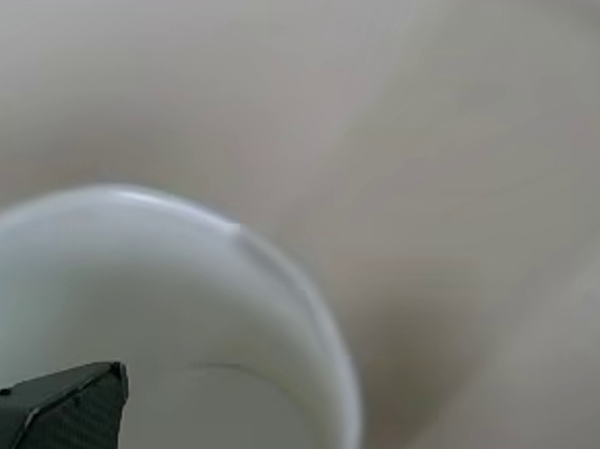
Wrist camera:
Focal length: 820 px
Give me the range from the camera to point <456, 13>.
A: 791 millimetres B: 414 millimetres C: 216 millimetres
C
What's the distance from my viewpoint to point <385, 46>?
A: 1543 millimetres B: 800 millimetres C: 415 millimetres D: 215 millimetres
D
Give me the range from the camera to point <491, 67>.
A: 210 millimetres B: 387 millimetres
A
